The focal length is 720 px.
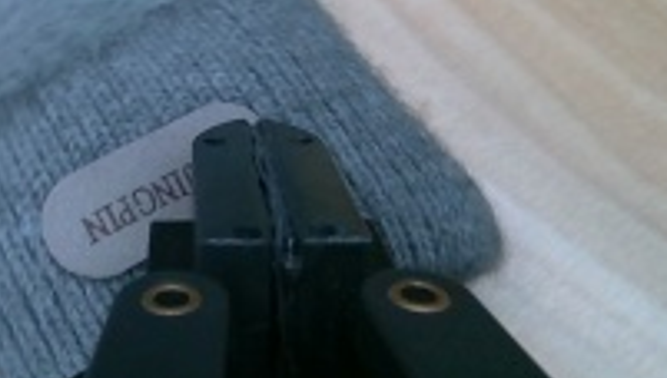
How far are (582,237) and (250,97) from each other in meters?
0.067

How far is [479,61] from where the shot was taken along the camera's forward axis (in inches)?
6.05

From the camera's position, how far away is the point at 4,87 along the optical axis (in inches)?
4.75

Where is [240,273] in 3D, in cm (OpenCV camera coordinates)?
(-1.0, 0.9, 7.8)

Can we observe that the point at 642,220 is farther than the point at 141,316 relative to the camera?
Yes

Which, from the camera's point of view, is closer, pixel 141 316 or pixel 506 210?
pixel 141 316

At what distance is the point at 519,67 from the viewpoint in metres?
0.154

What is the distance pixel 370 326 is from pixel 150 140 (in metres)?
0.063

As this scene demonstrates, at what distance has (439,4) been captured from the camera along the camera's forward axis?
0.515 ft

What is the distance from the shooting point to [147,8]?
0.134 metres

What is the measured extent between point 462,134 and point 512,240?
0.022 meters

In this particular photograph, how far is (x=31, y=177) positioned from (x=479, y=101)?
88mm

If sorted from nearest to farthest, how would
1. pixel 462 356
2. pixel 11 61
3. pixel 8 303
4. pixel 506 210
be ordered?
pixel 462 356 < pixel 8 303 < pixel 11 61 < pixel 506 210

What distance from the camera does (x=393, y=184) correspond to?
0.118 meters

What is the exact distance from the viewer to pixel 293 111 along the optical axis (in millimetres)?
125

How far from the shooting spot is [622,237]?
0.478 feet

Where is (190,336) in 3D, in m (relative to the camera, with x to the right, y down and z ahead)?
(-0.013, 0.013, 0.064)

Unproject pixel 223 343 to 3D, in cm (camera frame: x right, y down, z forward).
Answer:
(-1.0, 1.3, 6.4)

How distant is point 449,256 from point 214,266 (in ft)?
0.148

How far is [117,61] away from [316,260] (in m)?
0.070

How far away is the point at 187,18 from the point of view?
0.135 metres

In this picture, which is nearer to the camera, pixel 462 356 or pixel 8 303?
pixel 462 356

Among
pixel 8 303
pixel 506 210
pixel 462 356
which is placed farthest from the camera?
pixel 506 210
